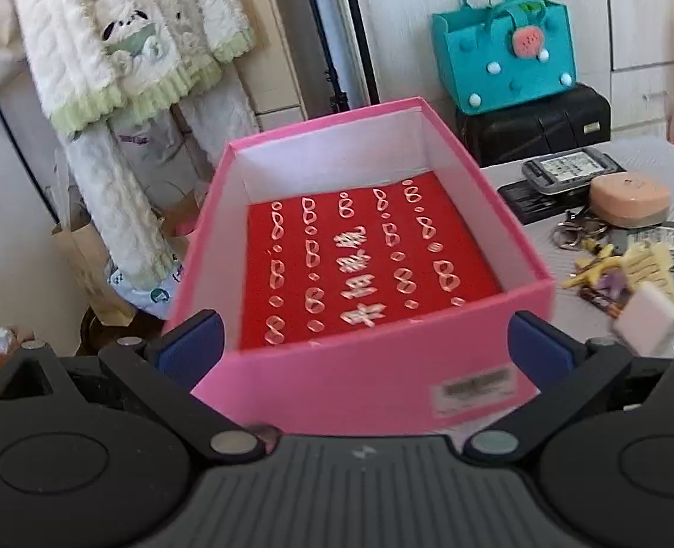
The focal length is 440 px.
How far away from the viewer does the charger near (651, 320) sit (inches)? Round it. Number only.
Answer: 10
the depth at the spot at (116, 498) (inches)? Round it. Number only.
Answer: 2
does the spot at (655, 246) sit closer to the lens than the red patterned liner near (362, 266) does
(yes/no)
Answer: Yes
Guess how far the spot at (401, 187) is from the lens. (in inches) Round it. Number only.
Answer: 17
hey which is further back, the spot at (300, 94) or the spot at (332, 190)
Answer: spot at (300, 94)
